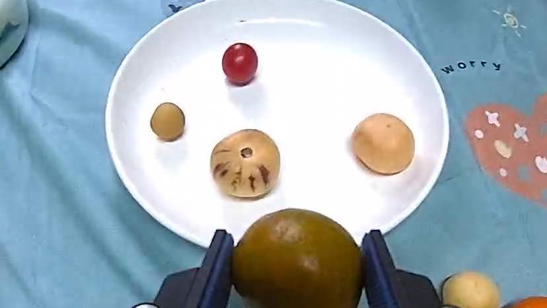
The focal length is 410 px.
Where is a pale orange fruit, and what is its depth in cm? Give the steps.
Position in the image: (382, 143)
Edge pixels: (350, 144), (415, 144)
Size in the image = 415 - 350 = 65 px
True size ≈ 4.6 cm
Distance = focal length · true size / size in the image = 410 · 4.6 / 65 = 29.0 cm
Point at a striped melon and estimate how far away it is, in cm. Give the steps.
Position in the image: (245, 164)
Edge pixels: (245, 129), (245, 201)
Size in the image = 201 - 129 = 72 px
True size ≈ 4.5 cm
Distance = focal length · true size / size in the image = 410 · 4.5 / 72 = 25.6 cm
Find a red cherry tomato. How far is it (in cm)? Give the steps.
Position in the image: (240, 62)
Edge pixels: (240, 43), (240, 86)
Size in the image = 86 - 43 = 43 px
True size ≈ 3.4 cm
Distance = focal length · true size / size in the image = 410 · 3.4 / 43 = 32.4 cm
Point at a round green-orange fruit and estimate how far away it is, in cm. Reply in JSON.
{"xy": [296, 292], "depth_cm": 10.0}
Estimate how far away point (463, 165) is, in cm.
30.6
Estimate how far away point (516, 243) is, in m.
0.27
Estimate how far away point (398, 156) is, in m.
0.27
